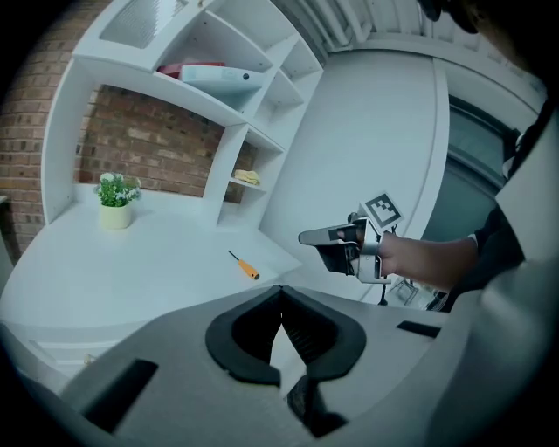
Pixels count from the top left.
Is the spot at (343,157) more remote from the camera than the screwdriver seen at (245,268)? yes
